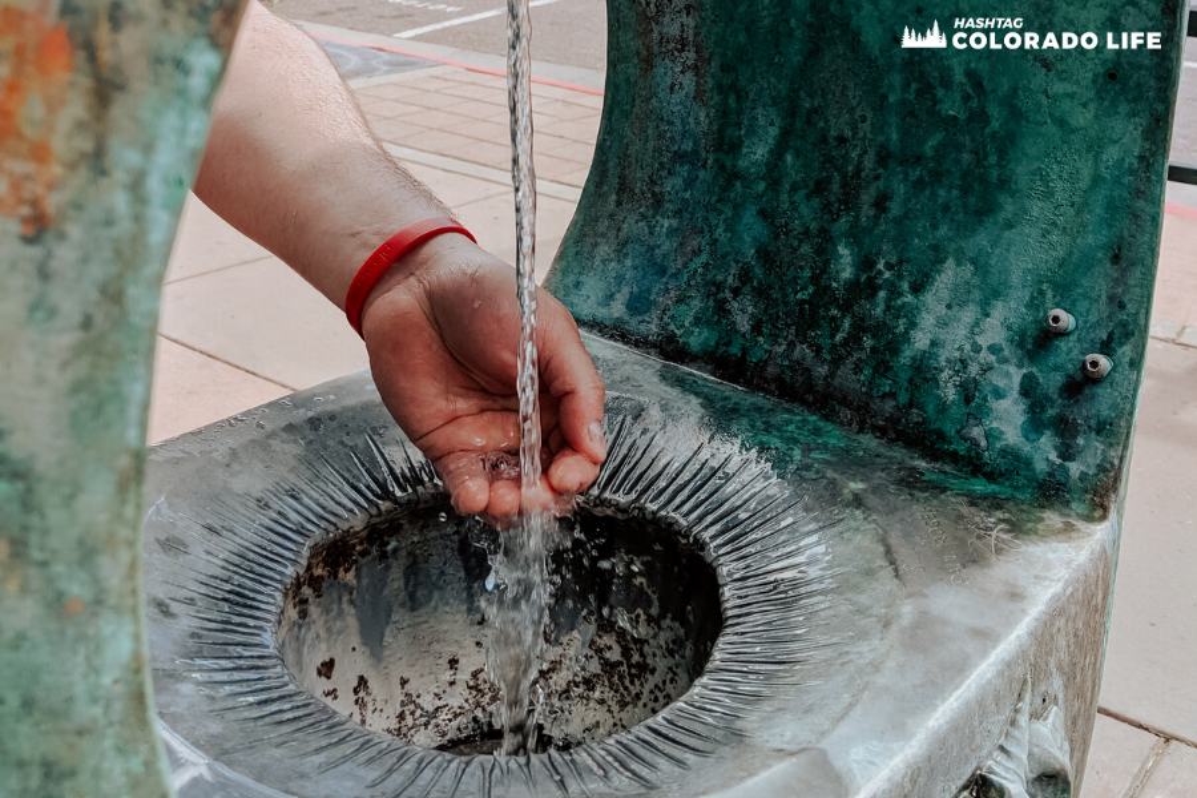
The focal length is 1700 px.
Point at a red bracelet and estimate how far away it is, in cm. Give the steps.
Pixel: (390, 258)
Edges: (345, 303), (447, 217)
Apparent span = √((447 − 345)² + (303 − 217)²) = 133 px
Actual span ≈ 6.5 cm
Distance = focal length × actual span ÷ apparent span = 1700 × 6.5 ÷ 133 = 83.1 cm
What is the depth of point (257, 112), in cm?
84.7
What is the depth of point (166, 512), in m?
0.766
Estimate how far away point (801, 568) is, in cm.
75.0
